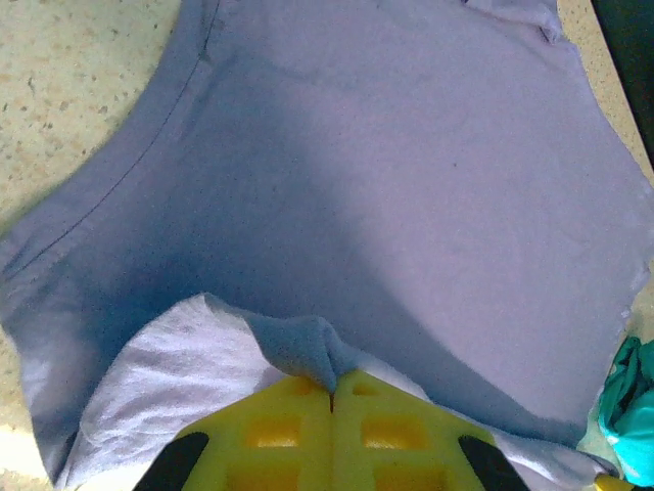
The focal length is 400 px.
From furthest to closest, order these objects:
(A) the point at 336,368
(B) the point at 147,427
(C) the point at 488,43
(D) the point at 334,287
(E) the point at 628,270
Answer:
(E) the point at 628,270 > (C) the point at 488,43 > (D) the point at 334,287 > (B) the point at 147,427 > (A) the point at 336,368

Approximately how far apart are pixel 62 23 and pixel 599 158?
19.23 inches

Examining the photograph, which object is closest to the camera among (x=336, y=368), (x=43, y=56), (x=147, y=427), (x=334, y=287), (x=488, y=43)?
(x=336, y=368)

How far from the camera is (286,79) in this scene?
0.723 ft

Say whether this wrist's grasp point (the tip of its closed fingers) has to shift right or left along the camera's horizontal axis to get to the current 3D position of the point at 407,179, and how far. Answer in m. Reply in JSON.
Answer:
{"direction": "right", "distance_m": 0.056}

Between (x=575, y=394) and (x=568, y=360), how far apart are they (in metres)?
0.063

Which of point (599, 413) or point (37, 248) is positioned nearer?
point (37, 248)

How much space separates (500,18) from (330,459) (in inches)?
13.82

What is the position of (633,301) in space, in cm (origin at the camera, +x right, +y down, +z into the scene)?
(42.9, 7.9, 55.1)

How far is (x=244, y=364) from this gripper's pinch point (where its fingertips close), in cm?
11.4

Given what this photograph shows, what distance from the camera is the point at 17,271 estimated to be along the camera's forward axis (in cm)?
16.8

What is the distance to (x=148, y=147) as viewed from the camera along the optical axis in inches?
7.42

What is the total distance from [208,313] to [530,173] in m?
0.322

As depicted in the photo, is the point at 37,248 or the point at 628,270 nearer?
the point at 37,248

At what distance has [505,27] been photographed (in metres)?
0.312

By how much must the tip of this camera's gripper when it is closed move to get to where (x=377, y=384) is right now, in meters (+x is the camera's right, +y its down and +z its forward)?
(0.009, -0.006, -0.012)

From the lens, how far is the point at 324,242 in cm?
25.2

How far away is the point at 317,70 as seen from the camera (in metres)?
0.230

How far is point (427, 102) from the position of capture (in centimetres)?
28.1

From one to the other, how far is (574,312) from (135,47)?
1.643ft

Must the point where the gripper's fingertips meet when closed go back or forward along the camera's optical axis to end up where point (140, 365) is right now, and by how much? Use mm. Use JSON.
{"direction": "forward", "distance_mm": 81}

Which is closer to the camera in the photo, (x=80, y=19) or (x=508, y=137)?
(x=80, y=19)

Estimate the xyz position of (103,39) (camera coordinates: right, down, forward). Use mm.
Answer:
(-97, -89, 171)

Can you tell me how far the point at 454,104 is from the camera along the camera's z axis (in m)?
0.295

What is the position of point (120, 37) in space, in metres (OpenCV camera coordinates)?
(-0.092, -0.092, 0.175)

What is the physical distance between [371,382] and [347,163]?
0.188m

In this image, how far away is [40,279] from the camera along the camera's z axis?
173 mm
